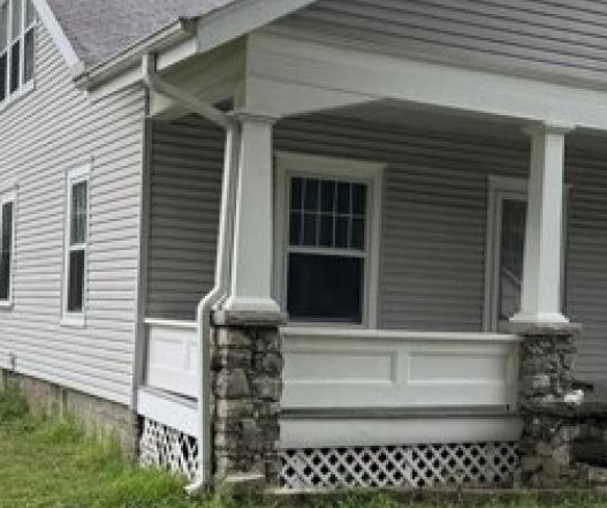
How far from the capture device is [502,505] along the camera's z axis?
8.10 metres

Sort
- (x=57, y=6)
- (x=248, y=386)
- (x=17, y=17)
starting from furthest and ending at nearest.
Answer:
(x=17, y=17), (x=57, y=6), (x=248, y=386)

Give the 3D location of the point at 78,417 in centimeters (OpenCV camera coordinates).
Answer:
(-223, 164, 1146)

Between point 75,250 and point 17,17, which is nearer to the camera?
point 75,250

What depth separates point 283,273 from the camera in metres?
10.4

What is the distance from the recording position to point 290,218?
10.4 metres

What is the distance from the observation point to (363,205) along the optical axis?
10.7 metres

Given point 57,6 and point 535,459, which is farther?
point 57,6

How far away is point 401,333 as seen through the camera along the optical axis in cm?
841

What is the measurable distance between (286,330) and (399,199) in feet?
10.3

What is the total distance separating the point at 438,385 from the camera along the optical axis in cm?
860

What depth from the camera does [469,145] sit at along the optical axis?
438 inches

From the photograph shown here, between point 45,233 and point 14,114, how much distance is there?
2.38 metres

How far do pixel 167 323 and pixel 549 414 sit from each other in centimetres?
307

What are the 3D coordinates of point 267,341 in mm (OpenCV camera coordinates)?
(-245, 612, 7915)

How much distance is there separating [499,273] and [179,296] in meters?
3.48

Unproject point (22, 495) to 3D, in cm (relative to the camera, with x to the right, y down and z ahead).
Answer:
(-203, 176, 833)

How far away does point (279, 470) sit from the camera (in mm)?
7964

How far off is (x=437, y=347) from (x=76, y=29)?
443cm

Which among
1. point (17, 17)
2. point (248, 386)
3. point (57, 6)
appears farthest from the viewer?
point (17, 17)

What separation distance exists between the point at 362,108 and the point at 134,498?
3766 mm

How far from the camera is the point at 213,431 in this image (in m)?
7.93
